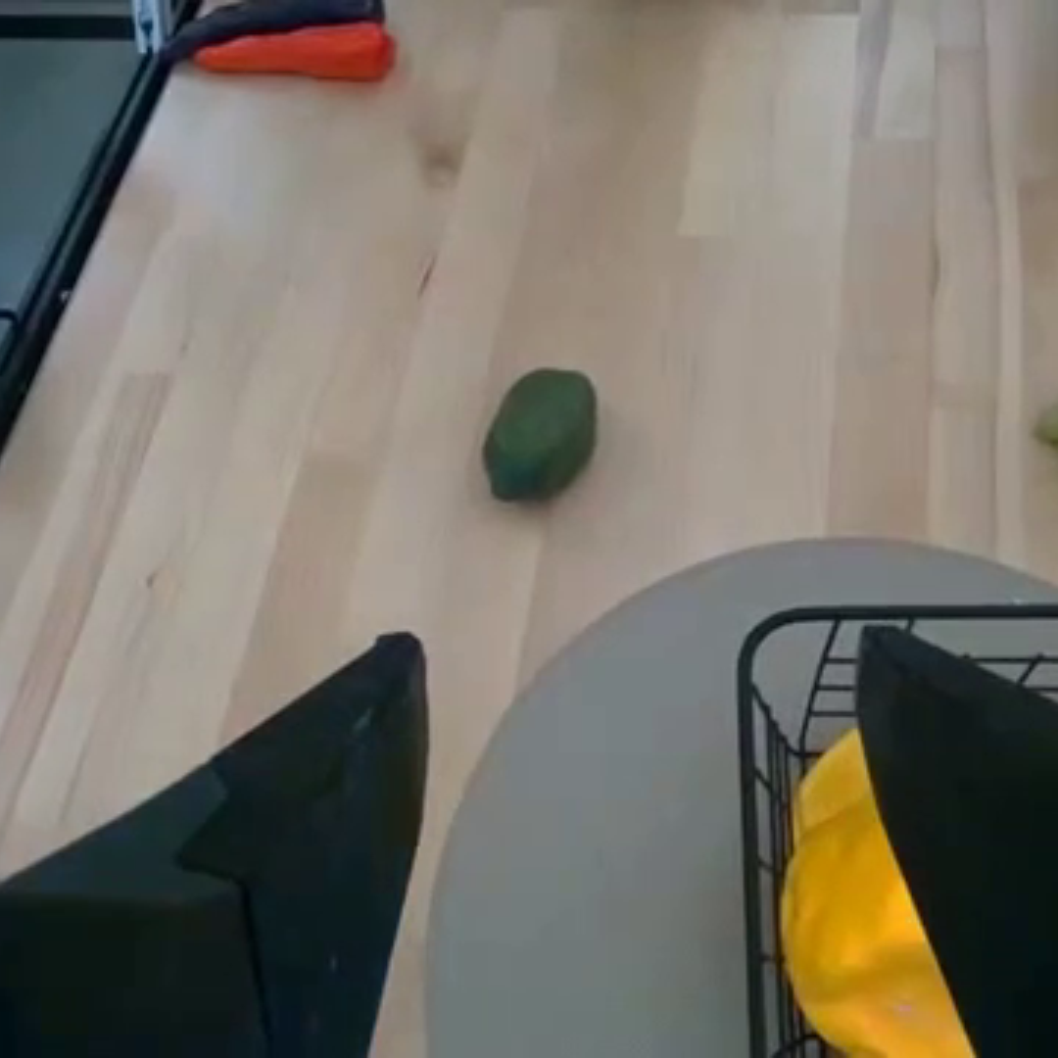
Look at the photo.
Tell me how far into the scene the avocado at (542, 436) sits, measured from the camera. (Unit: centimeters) It's roughly 47 cm from the lens.
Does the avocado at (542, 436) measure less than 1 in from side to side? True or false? False.
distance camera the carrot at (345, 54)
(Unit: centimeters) 63 cm.
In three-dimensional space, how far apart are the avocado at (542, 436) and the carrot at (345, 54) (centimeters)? About 34 cm, straight-line.
